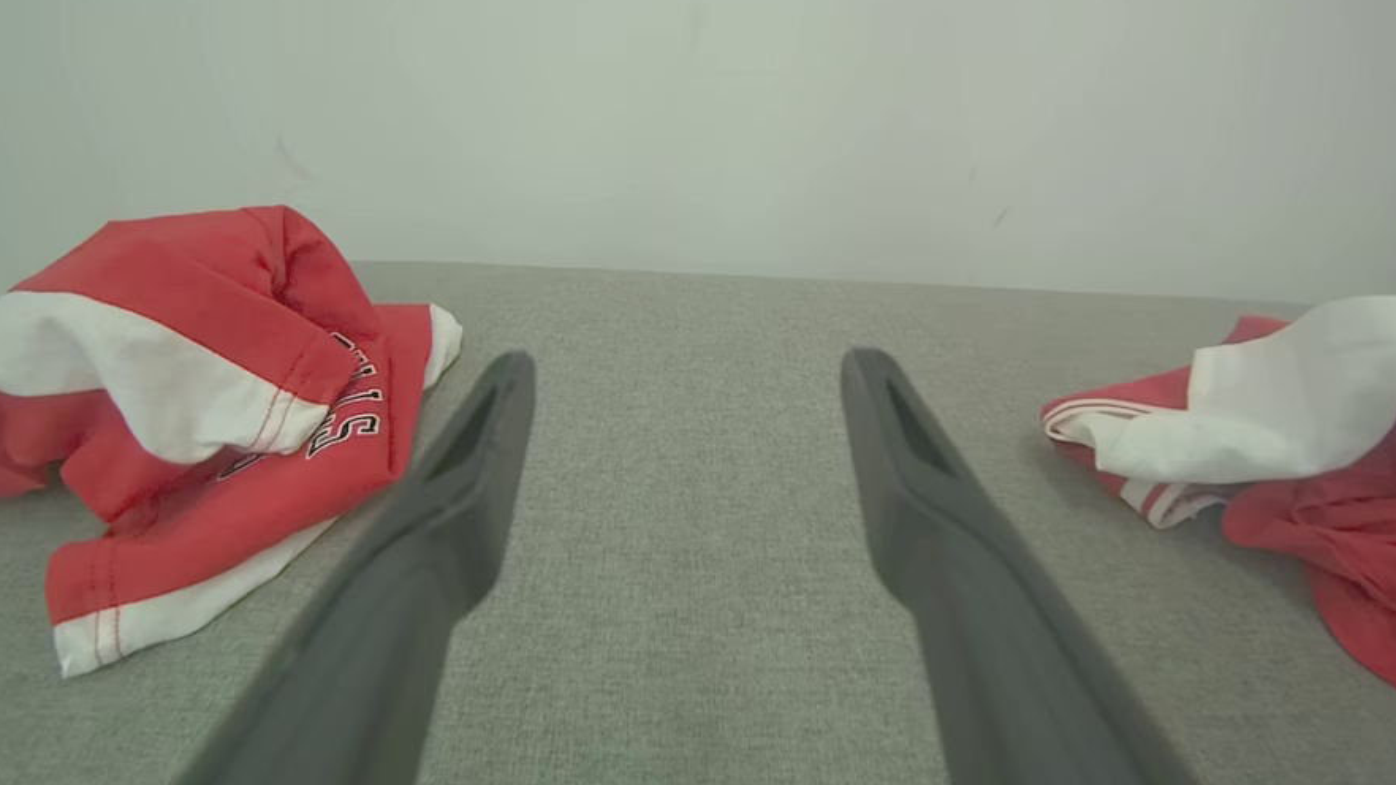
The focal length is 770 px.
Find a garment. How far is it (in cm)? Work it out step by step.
Location: (195, 353)
Edges: (61, 259), (279, 570)
Apparent size = sqrt((279 - 61)^2 + (570 - 259)^2) = 380 px
Physical size: about 12.9 cm
Depth = focal length * physical size / apparent size = 770 * 12.9 / 380 = 26.1 cm
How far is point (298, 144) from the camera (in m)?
0.607
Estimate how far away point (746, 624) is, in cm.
24.6
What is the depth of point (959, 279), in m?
0.665
